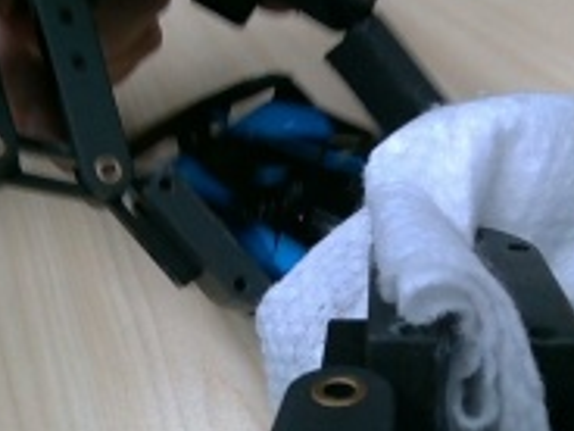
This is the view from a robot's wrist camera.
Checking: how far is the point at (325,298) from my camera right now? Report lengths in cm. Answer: 10.4
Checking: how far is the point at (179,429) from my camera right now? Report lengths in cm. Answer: 19.0
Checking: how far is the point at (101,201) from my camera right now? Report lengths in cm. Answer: 15.2
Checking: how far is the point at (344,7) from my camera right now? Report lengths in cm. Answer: 17.5
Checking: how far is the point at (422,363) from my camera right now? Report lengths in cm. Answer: 7.5
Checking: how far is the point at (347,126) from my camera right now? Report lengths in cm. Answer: 21.8
